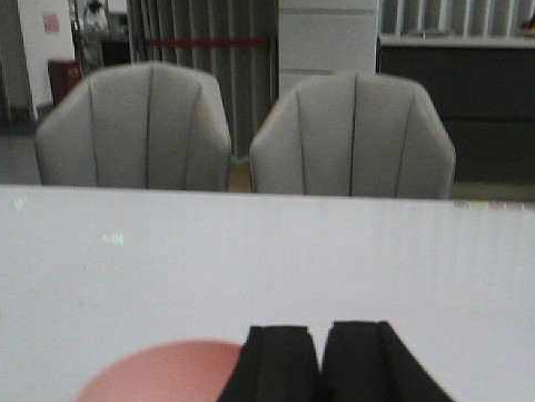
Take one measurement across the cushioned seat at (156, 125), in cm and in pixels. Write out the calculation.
Actual span ≈ 43.9 cm
Edge pixels: (44, 122), (227, 127)
Apparent span = √((227 - 44)² + (127 - 122)²) = 183 px
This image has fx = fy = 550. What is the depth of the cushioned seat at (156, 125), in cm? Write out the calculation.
Depth = focal length × actual span / apparent span = 550 × 43.9 / 183 = 131.9 cm
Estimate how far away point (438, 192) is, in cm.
120.3
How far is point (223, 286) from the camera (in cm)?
61.9
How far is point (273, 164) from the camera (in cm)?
126.4
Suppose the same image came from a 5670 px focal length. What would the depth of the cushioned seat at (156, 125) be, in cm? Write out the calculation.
Depth = focal length × actual span / apparent span = 5670 × 43.9 / 183 = 1360.2 cm
